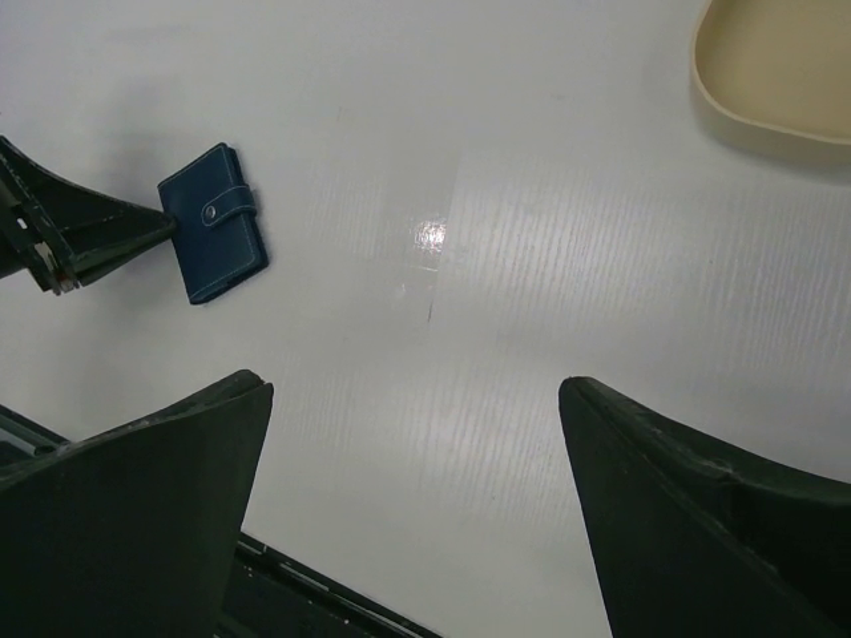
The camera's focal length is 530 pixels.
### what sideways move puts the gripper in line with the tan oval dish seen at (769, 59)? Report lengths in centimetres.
right: 17.2 cm

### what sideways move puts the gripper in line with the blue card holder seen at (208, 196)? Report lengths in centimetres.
left: 15.5 cm

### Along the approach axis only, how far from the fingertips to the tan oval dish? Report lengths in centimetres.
about 18.0 cm

